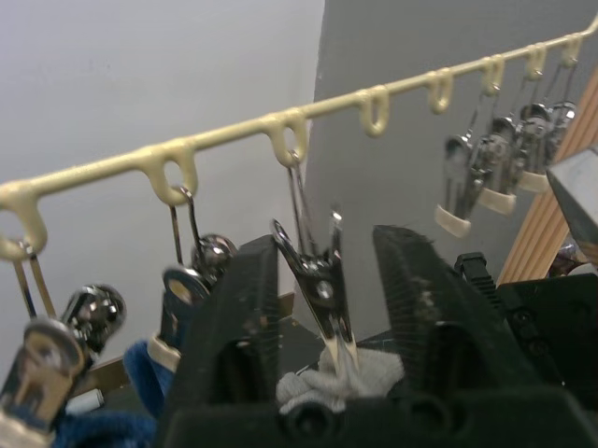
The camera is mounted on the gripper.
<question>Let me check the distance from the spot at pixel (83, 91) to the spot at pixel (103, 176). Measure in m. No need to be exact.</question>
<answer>around 0.73 metres</answer>
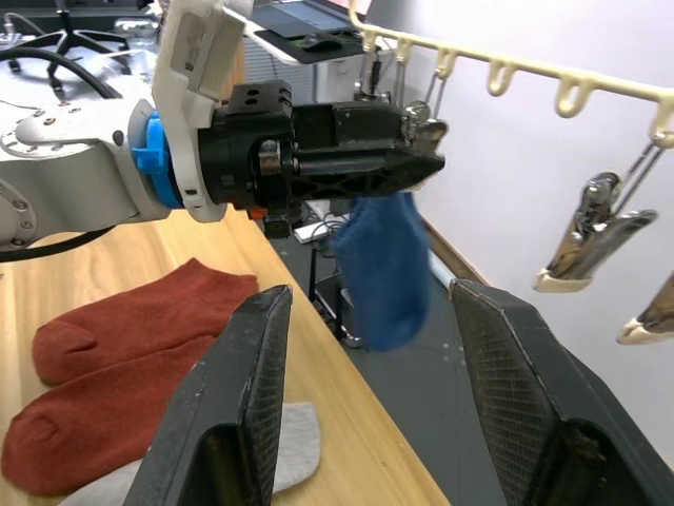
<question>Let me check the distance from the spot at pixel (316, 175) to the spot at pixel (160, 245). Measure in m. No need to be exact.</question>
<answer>around 0.31 metres</answer>
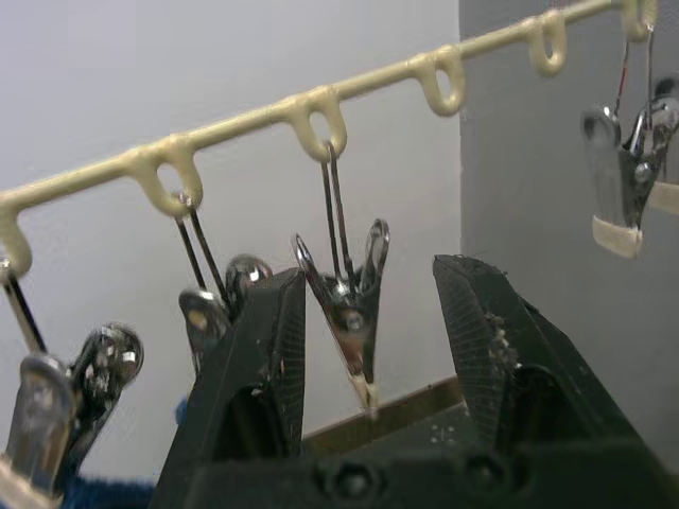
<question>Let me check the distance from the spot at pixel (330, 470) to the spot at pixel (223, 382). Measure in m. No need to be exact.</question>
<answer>around 0.02 metres</answer>
